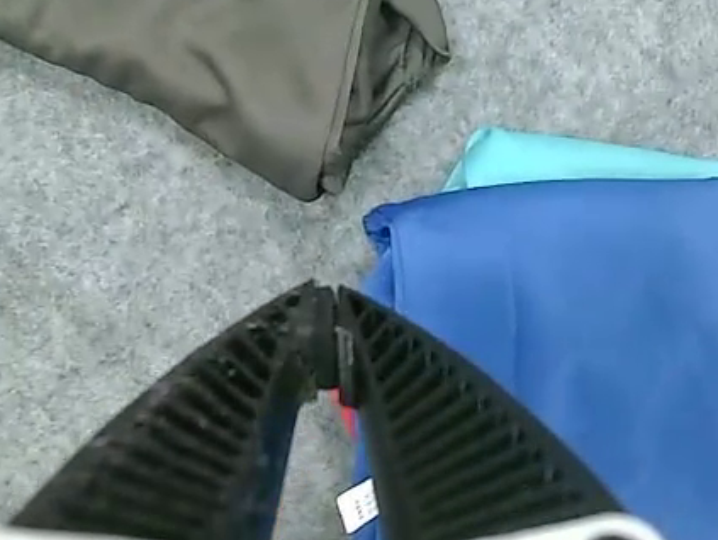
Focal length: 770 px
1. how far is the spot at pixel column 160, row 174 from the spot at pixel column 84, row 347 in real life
0.068 m
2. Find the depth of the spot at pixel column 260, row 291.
0.291 m
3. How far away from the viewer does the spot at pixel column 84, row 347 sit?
0.281 m
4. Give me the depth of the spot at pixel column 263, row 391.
0.108 m
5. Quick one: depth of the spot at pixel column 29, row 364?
0.278 m
